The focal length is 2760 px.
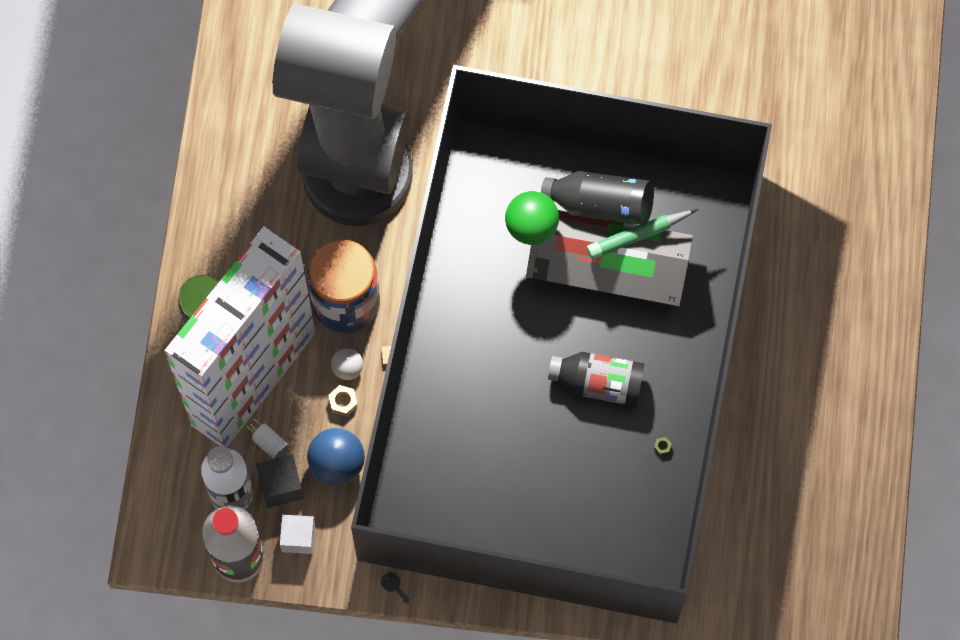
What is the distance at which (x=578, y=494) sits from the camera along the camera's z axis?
11.209 feet

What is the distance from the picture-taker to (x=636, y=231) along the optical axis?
3.41 m

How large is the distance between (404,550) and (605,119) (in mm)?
610

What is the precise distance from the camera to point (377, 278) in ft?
11.17

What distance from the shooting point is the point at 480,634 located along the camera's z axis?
4.14 m

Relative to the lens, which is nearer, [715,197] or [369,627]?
[715,197]

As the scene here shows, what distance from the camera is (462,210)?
3.53 m

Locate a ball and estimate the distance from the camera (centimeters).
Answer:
(347, 364), 343.1 centimeters

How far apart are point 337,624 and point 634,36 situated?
1068 millimetres

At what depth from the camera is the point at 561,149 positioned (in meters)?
3.56

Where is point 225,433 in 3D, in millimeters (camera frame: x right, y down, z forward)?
(-313, 140, 3390)

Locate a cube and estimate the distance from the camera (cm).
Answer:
(279, 481), 337.6 cm

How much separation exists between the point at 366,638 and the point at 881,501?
3.321ft

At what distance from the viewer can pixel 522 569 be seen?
10.693 ft

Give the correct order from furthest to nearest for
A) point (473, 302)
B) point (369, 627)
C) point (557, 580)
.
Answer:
point (369, 627), point (473, 302), point (557, 580)

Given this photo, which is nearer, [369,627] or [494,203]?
[494,203]

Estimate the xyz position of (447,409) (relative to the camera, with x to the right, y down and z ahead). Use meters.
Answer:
(-0.041, 0.112, 3.450)

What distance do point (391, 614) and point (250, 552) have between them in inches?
8.11

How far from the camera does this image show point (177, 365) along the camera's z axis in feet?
10.41
